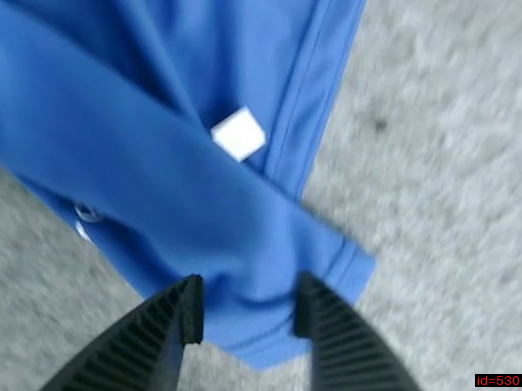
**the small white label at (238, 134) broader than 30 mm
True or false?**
False.

